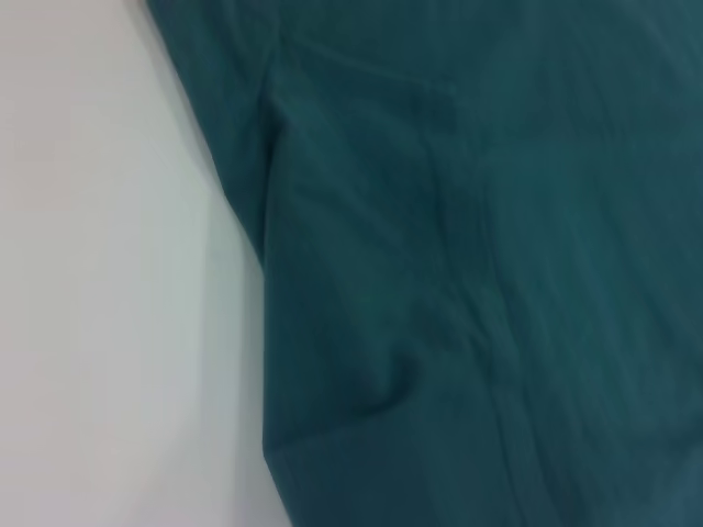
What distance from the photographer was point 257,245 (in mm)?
226

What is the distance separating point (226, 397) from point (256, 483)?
0.088 ft

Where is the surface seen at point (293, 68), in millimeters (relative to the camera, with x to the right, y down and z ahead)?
(-19, -76, 257)

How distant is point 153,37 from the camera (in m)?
0.242

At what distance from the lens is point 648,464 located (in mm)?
265

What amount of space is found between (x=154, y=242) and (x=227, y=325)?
35 millimetres

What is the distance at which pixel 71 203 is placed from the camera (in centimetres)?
20.5

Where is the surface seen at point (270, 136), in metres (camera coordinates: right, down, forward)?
(-0.026, -0.046, 0.235)

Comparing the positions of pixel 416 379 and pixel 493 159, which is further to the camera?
pixel 493 159

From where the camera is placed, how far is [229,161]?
231 millimetres

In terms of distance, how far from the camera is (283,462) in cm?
19.9

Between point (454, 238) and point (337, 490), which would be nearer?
point (337, 490)

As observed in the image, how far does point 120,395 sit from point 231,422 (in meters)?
0.033

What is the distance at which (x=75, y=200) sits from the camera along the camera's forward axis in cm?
20.6

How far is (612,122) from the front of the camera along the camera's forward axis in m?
0.350

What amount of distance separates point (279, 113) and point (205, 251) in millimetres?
56

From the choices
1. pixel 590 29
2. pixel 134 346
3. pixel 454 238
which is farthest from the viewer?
pixel 590 29

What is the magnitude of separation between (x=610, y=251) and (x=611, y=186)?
3.9cm

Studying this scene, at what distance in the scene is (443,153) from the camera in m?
0.280

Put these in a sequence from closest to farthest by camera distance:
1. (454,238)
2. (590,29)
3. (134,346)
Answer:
(134,346), (454,238), (590,29)

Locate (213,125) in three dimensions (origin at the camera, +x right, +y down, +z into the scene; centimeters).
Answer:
(-4.6, -4.9, 23.4)

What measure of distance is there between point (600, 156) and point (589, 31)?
0.086m

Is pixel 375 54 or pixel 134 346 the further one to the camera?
pixel 375 54
